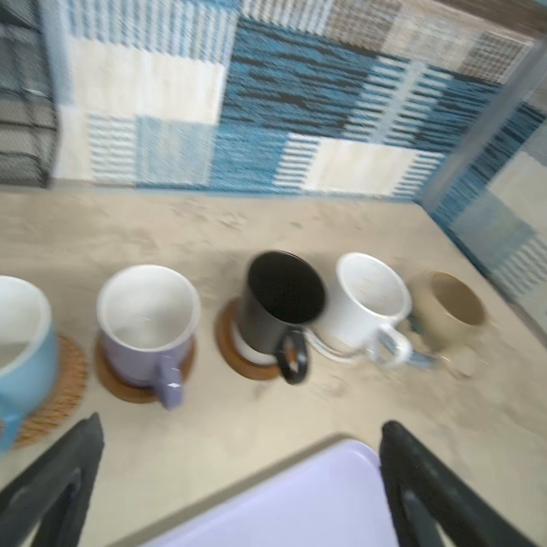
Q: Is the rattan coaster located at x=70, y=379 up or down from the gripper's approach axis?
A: down
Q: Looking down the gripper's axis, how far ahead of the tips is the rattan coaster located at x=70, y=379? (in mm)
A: 166mm
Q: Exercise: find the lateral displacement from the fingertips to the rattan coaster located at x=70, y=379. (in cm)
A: 16.5cm to the left
